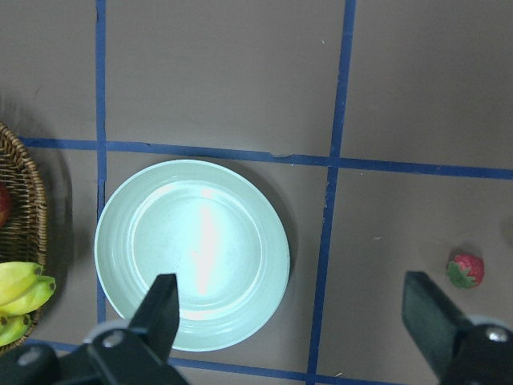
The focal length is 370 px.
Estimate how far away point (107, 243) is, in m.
0.387
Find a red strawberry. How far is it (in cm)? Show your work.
Location: (466, 269)
Opposite edges: (465, 254), (465, 288)
Size in the image = 288 - 254 = 34 px
True size ≈ 3.1 cm
Depth = focal length × true size / size in the image = 370 × 3.1 / 34 = 33.7 cm
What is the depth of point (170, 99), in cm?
37.4
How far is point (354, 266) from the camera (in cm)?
38.6
